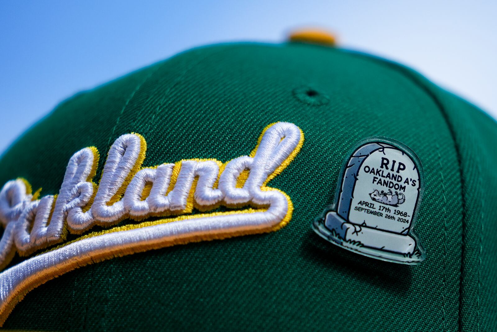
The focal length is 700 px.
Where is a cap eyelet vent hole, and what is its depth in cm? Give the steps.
Pixel: (310, 96)
Edge pixels: (292, 91), (329, 101)
Apparent size = sqrt((329 - 292)^2 + (101 - 91)^2) = 38 px
Actual size: about 1.1 cm
Distance = focal length * actual size / apparent size = 700 * 1.1 / 38 = 20.3 cm
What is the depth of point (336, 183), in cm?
18.8
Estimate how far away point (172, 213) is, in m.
0.183
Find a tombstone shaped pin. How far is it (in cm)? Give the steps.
Pixel: (377, 203)
Edge pixels: (370, 256), (385, 138)
Apparent size = sqrt((385 - 370)^2 + (256 - 138)^2) = 119 px
Actual size: about 3.1 cm
Distance = focal length * actual size / apparent size = 700 * 3.1 / 119 = 18.2 cm
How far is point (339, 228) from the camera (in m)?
0.183
